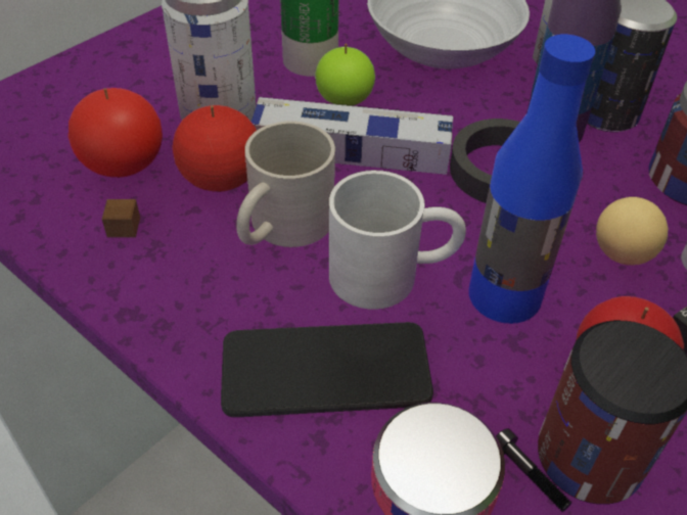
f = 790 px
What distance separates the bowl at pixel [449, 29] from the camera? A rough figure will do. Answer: 36 inches
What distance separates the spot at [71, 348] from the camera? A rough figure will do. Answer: 49 inches
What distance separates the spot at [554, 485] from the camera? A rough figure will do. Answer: 20 inches
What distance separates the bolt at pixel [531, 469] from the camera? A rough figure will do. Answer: 20 inches
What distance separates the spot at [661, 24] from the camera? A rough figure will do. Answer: 28 inches
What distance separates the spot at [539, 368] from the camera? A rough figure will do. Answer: 23 inches
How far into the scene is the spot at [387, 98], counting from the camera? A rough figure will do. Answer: 32 inches
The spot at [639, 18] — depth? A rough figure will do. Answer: 28 inches
